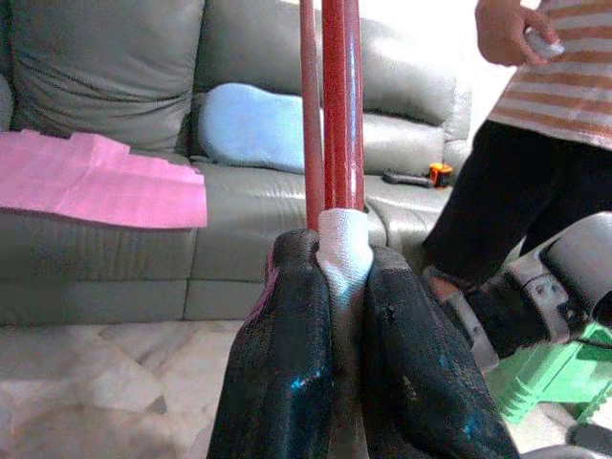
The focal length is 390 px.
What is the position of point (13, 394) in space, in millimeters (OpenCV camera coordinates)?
(-685, 388, 887)

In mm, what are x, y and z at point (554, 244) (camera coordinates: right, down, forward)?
(190, 13, 296)

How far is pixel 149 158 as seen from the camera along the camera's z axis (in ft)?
3.771

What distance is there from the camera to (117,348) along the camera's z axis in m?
1.045

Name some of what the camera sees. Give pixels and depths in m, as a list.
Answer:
- green stool (565,372): 1.065 m
- red bars (339,105): 0.091 m

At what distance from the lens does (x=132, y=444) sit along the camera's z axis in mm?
865

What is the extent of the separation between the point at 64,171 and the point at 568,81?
3.693 feet

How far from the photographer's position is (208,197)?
3.303 ft

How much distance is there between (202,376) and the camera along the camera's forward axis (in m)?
1.044

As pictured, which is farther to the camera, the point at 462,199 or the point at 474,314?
the point at 462,199

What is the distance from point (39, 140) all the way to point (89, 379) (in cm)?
63.7

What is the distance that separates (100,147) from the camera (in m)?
1.078

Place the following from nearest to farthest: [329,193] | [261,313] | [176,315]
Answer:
[261,313] < [329,193] < [176,315]

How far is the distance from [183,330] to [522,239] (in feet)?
3.177

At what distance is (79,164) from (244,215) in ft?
1.466

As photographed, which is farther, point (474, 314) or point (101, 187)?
point (101, 187)

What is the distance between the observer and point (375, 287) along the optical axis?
2.85 inches

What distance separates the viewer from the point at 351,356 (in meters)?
0.074
